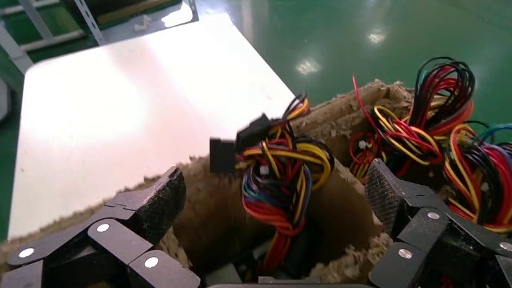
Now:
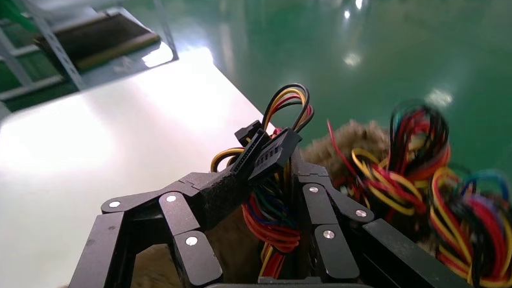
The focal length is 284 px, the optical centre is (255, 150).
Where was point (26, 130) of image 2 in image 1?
[50, 79]
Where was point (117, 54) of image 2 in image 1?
[138, 12]
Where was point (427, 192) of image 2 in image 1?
[444, 144]
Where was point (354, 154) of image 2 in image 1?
[376, 110]
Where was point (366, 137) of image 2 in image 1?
[389, 97]
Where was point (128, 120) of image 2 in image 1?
[149, 76]
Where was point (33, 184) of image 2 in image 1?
[58, 130]
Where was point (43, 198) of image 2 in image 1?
[67, 144]
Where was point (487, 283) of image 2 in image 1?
[490, 228]
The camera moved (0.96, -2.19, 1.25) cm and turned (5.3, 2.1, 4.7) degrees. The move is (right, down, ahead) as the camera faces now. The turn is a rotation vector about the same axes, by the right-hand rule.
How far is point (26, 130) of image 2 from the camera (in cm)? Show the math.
In image 1: (50, 79)
Lens distortion: small
Corrected for the turn = (50, 79) rotated by (-5.3, -2.1, -4.7) degrees = (33, 122)
Parallax in y = 122 - 130 = -8 px, too small to triangulate
Depth ≈ 71.2 cm
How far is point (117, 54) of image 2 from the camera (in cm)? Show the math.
In image 1: (138, 12)
Lens distortion: small
Corrected for the turn = (138, 12) rotated by (-5.3, -2.1, -4.7) degrees = (121, 51)
Parallax in x = 121 - 117 = 4 px, too small to triangulate
Depth ≈ 144.0 cm
